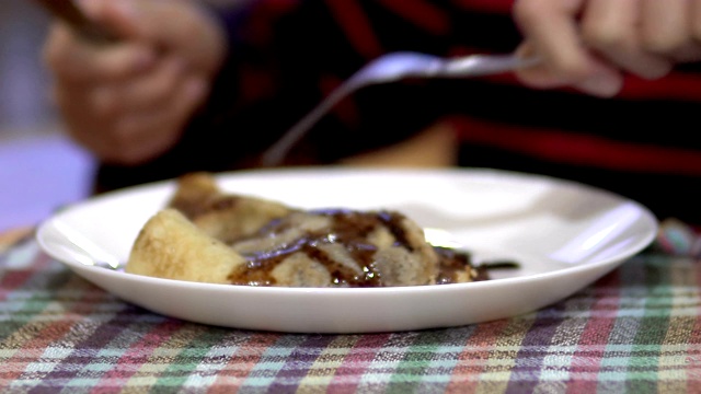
farther from camera: the crepe or the fork at pixel (394, 73)? the fork
How long do you think the crepe is? No need to be exact. ~121 millimetres
